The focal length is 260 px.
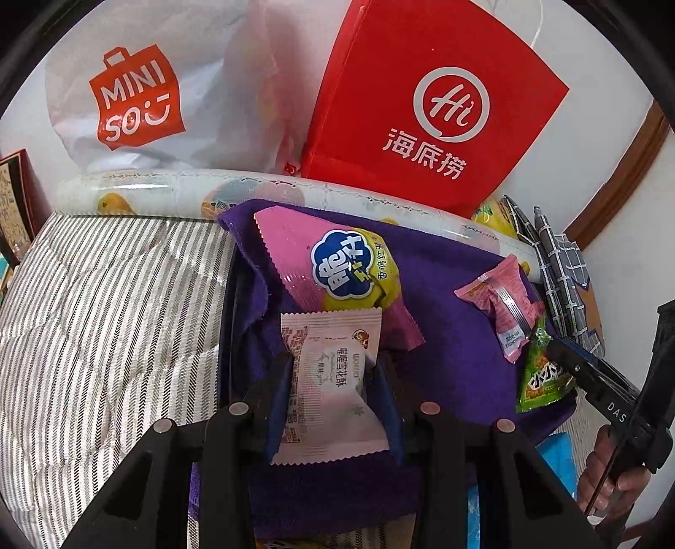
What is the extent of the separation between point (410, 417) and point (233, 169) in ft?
0.74

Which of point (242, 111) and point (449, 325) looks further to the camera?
point (449, 325)

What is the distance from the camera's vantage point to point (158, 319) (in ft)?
0.47

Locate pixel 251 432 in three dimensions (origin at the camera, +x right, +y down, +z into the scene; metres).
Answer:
(-0.024, 0.042, 0.067)

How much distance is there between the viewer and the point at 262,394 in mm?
82

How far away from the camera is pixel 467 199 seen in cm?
27.2

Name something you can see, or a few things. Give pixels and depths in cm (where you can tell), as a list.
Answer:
- small pink packet (502, 304): 20.6 cm
- purple towel (456, 304): 23.3 cm
- pale pink-and-white snack packet (328, 380): 11.1 cm
- white Miniso plastic bag (139, 97)
- red paper bag (430, 106): 18.4 cm
- green snack packet (544, 376): 16.8 cm

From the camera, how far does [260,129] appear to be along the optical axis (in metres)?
0.19

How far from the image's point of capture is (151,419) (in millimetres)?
108

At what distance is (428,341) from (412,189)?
16.8cm

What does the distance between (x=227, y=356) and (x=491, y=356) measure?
0.22m

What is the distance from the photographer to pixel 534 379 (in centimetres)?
17.8

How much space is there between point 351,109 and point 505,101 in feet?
0.53

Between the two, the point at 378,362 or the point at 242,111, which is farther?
the point at 242,111

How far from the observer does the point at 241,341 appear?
13.7 cm

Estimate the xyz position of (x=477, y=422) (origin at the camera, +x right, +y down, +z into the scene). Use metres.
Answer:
(0.115, 0.103, 0.165)

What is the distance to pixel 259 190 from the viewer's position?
183mm

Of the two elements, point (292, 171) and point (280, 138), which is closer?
point (280, 138)
